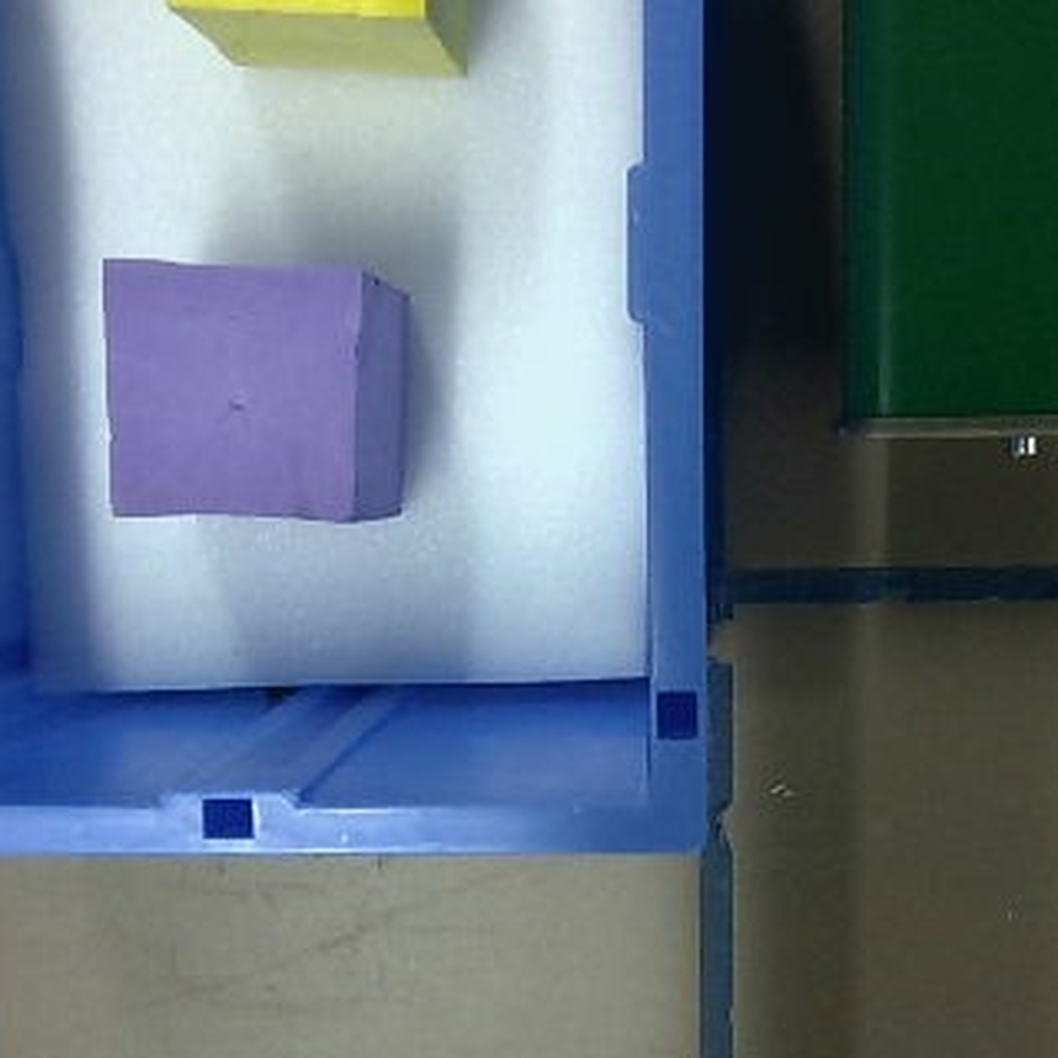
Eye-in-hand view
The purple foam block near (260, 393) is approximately 7 centimeters in width.
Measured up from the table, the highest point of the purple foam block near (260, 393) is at 9 centimeters.
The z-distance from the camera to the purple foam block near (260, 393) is 35 centimeters.
